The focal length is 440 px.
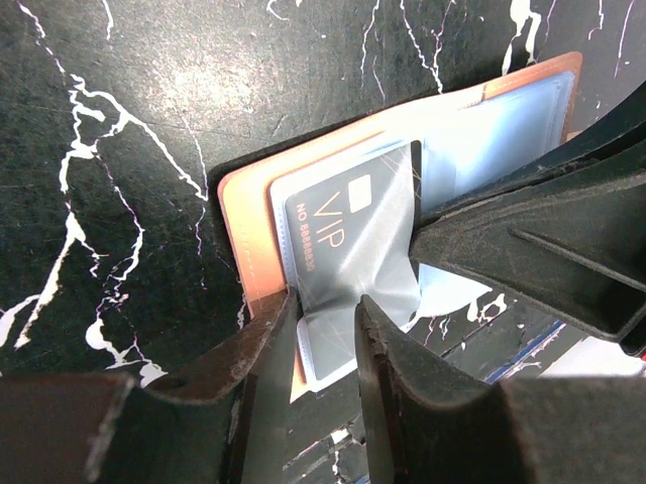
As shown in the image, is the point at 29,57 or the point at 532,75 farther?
the point at 532,75

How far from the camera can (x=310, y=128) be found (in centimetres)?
12.8

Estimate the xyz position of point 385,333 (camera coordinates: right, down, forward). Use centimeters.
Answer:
(1.5, 2.1, 10.2)

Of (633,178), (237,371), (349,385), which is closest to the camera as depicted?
(237,371)

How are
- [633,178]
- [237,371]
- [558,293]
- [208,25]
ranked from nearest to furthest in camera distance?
[237,371] < [208,25] < [633,178] < [558,293]

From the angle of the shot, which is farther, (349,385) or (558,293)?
(349,385)

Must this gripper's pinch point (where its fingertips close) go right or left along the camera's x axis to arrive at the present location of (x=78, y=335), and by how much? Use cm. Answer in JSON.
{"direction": "left", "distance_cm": 6.4}

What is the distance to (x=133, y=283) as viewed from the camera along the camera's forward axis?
11.7 cm

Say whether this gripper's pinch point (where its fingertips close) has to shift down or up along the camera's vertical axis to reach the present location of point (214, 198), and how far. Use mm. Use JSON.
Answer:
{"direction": "up", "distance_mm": 31}

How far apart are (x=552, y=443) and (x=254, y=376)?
0.056m

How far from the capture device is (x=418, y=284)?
18.1 cm

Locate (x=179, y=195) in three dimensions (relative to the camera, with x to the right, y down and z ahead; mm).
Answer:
(-37, -12, 114)

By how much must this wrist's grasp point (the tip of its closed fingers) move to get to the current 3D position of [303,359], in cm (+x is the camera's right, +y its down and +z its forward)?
(-0.7, 2.5, 1.4)

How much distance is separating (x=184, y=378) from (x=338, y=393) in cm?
13.7

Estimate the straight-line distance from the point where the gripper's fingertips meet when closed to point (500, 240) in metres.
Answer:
0.066

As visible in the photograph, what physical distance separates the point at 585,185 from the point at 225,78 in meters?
0.112

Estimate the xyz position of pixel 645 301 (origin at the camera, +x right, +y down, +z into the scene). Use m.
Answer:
(0.107, 0.020, 0.141)

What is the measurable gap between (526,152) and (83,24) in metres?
0.170

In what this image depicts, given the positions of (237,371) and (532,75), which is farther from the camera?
(532,75)

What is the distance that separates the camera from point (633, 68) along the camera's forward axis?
23.0 cm

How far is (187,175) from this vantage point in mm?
113

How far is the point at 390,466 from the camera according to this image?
0.220 feet

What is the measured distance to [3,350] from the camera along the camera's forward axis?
0.345 feet

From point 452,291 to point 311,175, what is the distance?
4.03 inches

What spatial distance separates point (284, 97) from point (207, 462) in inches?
3.65

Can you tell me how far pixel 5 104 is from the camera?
0.279 ft

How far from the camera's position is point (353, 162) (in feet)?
0.448
